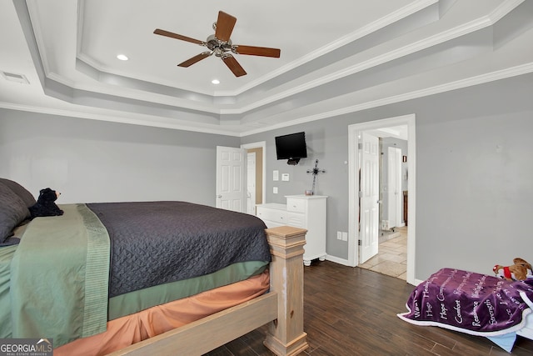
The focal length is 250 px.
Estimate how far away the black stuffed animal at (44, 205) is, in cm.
177.3
